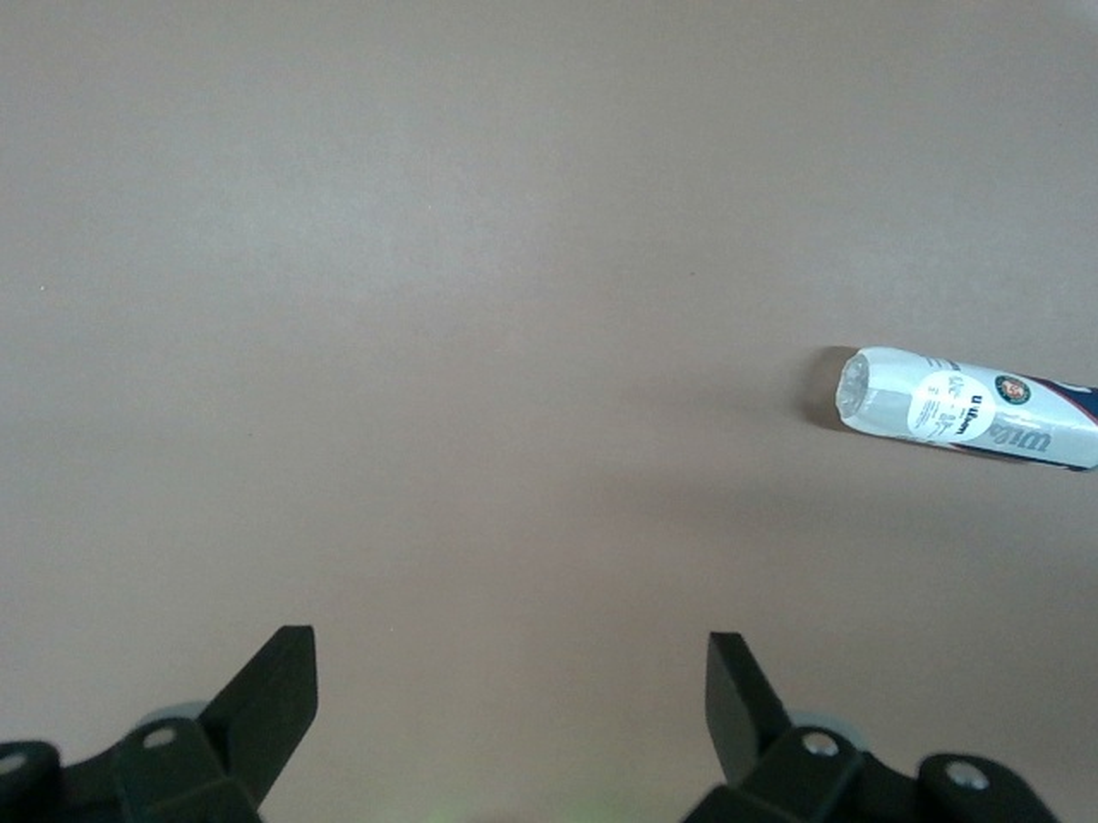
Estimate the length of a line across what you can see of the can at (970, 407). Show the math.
True size: about 7.1 cm
Opposite edges: (963, 450), (977, 368)
Size in pixels = sqrt((977 - 963)^2 + (450 - 368)^2) = 83 px
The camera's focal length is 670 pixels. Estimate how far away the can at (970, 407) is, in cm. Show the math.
Depth = focal length * true size / size in pixels = 670 * 7.1 / 83 = 57.3 cm
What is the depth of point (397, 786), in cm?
69.4
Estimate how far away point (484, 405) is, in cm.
62.5
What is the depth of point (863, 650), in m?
0.66
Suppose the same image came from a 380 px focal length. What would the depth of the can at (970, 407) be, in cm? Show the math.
Depth = focal length * true size / size in pixels = 380 * 7.1 / 83 = 32.5 cm
